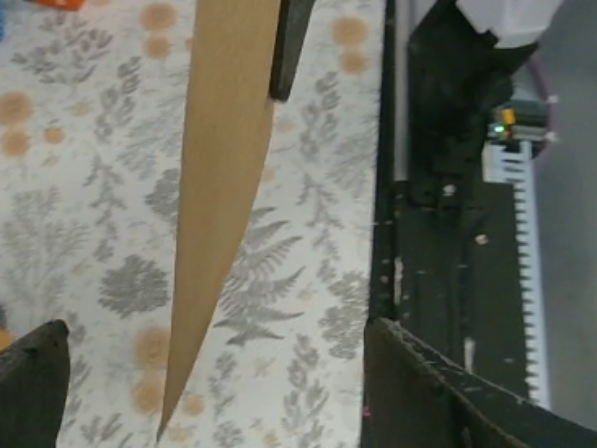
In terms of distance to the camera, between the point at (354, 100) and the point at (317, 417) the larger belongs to the point at (354, 100).
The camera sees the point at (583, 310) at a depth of 58.8 centimeters.
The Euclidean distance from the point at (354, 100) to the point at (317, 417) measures 31.6 centimeters.
